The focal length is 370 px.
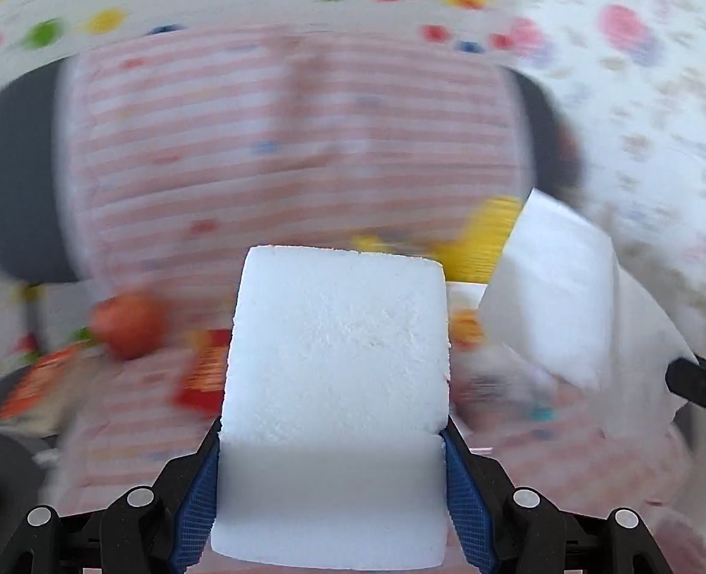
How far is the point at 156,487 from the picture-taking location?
0.070m

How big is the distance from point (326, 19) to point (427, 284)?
560 mm

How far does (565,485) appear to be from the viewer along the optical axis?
0.737 ft

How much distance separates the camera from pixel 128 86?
0.302m

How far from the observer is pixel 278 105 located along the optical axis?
34.0 cm

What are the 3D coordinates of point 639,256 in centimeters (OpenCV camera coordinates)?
(54.8, -7.7, 55.6)

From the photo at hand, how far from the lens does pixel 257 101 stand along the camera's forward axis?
1.096ft

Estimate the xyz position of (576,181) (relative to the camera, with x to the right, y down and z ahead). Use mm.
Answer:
(465, -231, 656)

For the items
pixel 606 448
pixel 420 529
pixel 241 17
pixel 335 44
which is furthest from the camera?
pixel 241 17

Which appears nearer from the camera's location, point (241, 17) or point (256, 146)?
point (256, 146)

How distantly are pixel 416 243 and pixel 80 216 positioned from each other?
1.296ft

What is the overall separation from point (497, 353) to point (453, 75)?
361 mm

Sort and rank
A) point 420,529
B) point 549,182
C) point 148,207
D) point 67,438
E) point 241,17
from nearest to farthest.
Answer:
point 420,529 < point 67,438 < point 148,207 < point 241,17 < point 549,182

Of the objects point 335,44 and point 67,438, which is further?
point 335,44

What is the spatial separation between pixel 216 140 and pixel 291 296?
290 mm

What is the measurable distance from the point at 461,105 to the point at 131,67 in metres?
0.399

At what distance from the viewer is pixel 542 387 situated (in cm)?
31.9

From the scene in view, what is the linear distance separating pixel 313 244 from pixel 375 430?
33.3 centimetres

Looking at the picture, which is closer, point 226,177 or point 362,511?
point 362,511

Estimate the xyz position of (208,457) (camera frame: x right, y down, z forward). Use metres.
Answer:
(-0.039, 0.045, 0.086)

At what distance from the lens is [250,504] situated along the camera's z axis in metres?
0.088

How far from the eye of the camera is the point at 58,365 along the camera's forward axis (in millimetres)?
276

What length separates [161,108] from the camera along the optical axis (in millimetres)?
316
